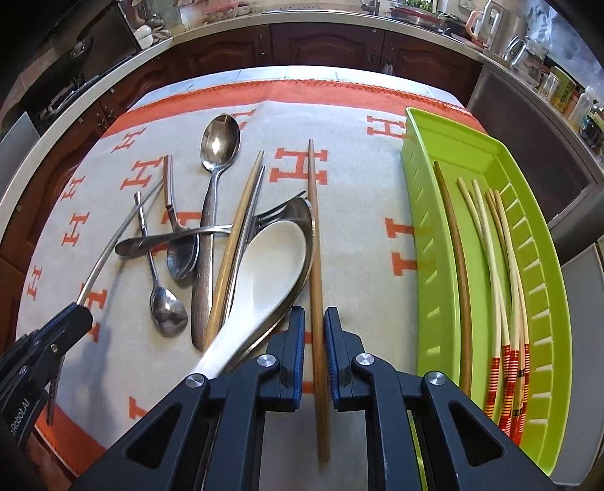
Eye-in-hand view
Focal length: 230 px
Question: How much distance separates the camera from the point at (x=348, y=337)?
Answer: 9.4 centimetres.

Question: what is distance of the green tray to the camera
(Use 'skip' if it's out of view.)
Answer: 13.5 centimetres.

